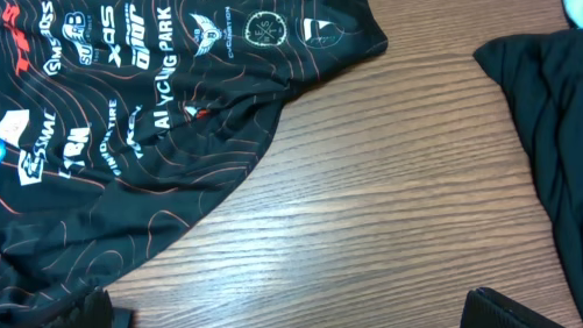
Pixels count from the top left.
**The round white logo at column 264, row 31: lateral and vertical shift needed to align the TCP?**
left 2.3 cm, then up 4.0 cm

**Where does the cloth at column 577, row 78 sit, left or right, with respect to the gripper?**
right

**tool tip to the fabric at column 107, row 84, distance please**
32.6 cm

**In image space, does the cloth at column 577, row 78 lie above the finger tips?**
yes

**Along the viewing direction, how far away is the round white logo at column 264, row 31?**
36.3 cm

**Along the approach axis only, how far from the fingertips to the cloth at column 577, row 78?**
25.9 cm

